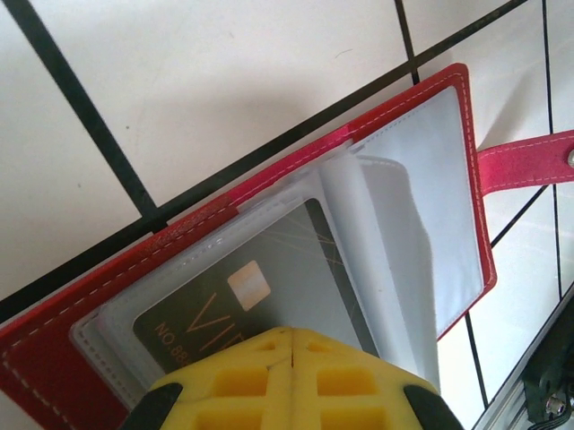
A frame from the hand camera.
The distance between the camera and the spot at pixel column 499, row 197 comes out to 172 mm.
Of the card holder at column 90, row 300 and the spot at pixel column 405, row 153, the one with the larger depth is the spot at pixel column 405, row 153.
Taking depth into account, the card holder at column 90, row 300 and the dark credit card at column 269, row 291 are 43 mm apart.
